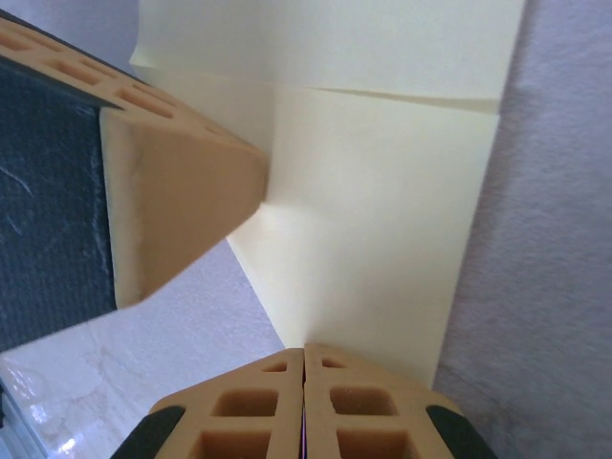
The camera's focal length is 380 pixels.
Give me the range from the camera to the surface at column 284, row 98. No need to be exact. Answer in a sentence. I'd estimate 8 cm.
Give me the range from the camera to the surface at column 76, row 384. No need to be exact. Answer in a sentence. I'd estimate 20 cm.
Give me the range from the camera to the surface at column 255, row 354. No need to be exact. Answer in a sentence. I'd estimate 11 cm.
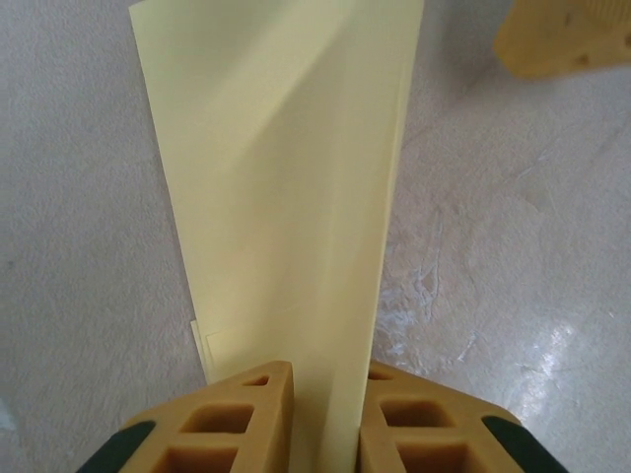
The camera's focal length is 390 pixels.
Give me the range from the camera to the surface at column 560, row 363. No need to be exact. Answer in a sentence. I'd estimate 10 cm.
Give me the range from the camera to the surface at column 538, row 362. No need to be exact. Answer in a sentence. I'd estimate 10 cm.
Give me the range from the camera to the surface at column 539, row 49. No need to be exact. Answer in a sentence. I'd estimate 10 cm.
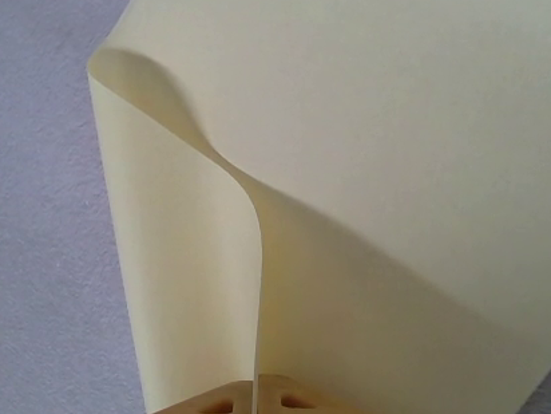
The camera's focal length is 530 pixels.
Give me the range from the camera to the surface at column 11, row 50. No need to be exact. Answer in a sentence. I'd estimate 13 cm.
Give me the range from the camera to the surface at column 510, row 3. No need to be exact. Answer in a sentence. I'd estimate 8 cm.
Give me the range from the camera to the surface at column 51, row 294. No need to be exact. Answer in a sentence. I'd estimate 12 cm.
